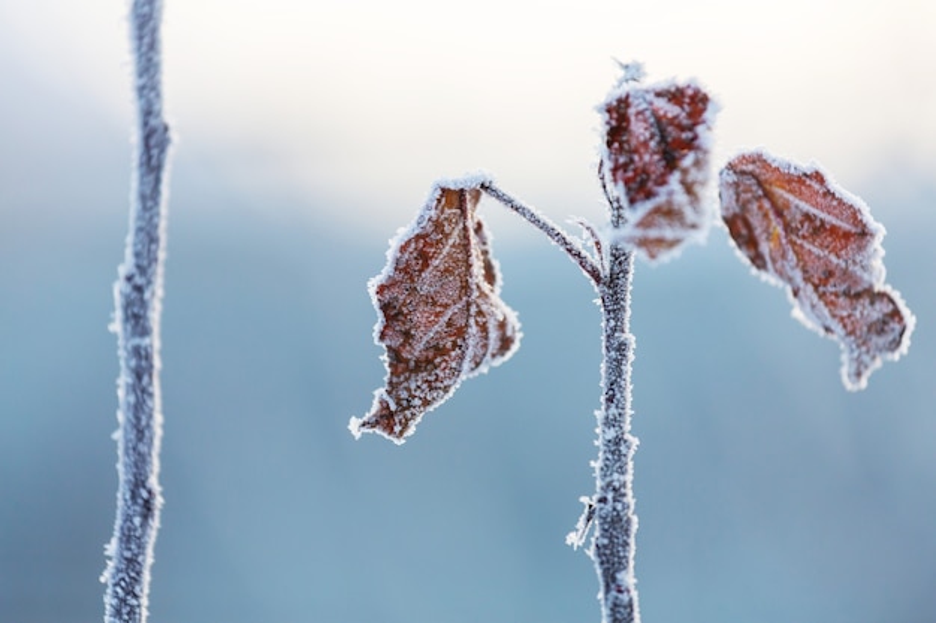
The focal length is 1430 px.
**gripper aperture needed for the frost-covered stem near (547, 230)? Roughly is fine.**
2 mm

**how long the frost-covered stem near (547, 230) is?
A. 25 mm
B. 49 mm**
A

